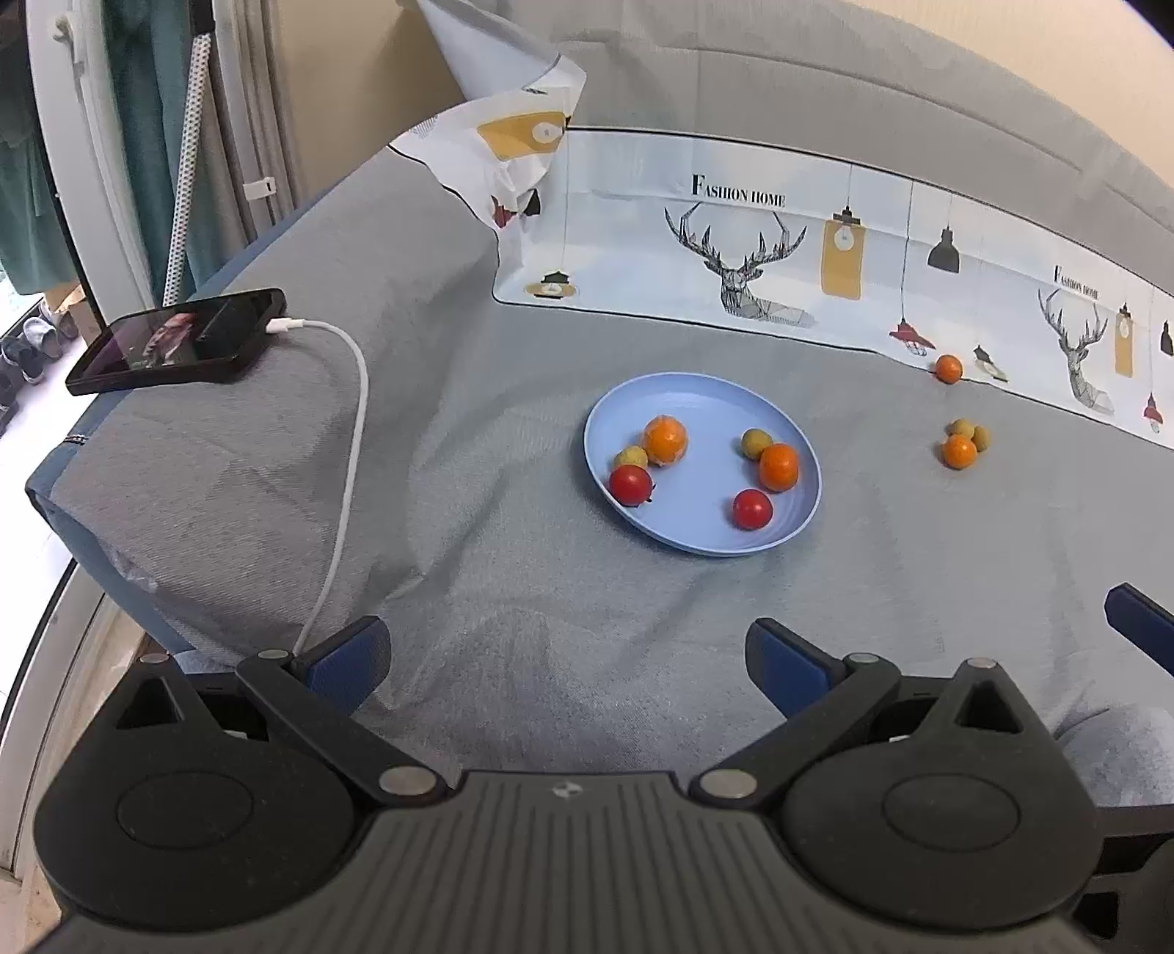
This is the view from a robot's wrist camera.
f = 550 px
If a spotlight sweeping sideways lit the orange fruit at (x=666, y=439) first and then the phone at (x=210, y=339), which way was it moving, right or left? left
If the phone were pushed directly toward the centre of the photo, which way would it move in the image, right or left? right
